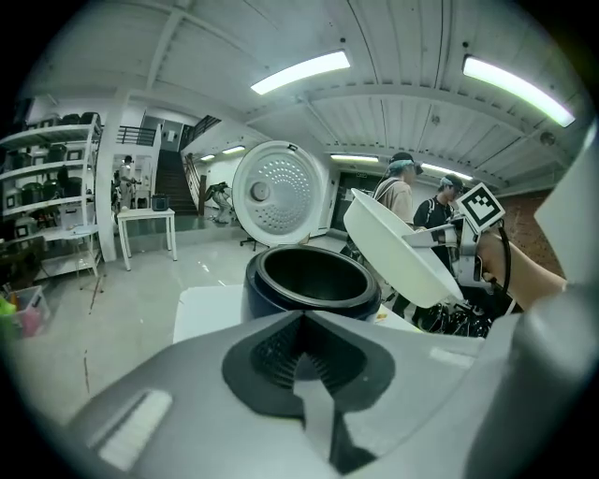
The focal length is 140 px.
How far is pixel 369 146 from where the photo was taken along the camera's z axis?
2.865 meters

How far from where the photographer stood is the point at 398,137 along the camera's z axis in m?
2.133

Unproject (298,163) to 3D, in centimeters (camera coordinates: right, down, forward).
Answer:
(-0.7, -19.8, 33.1)

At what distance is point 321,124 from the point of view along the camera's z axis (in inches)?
96.36

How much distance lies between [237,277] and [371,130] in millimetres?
3568

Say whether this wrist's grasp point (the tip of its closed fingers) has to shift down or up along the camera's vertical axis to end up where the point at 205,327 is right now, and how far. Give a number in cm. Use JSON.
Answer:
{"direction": "down", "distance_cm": 17.2}

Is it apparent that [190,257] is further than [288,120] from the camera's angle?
No

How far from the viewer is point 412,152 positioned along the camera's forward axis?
7.805 ft

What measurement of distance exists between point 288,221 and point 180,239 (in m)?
2.962

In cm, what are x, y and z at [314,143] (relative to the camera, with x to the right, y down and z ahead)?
(36.3, -249.5, 317.2)

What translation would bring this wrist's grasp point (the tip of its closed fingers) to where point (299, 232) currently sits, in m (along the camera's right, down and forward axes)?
(-0.010, -0.078, 0.282)

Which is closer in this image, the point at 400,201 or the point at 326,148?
the point at 400,201

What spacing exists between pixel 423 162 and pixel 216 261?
4.441 m

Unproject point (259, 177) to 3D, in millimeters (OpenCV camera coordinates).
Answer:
(-88, -137, 281)

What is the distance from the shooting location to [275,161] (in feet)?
0.962

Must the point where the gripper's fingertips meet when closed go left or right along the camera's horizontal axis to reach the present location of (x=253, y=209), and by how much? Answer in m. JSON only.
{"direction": "left", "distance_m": 0.110}

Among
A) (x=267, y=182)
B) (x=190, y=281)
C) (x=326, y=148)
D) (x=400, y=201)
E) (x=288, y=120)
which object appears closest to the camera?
(x=267, y=182)

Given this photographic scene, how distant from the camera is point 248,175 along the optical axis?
26.1 centimetres

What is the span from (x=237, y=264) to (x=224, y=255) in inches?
14.65

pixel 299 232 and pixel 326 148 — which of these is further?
pixel 326 148

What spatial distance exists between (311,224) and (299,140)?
3.666 meters

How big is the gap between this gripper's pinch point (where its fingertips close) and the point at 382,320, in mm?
487

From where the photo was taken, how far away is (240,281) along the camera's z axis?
5.685ft

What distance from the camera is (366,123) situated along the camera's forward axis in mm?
2057

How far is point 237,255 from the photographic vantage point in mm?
2377

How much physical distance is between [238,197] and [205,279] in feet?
5.985

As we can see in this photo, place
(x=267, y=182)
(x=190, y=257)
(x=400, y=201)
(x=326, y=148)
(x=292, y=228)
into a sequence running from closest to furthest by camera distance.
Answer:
(x=267, y=182) → (x=292, y=228) → (x=400, y=201) → (x=190, y=257) → (x=326, y=148)
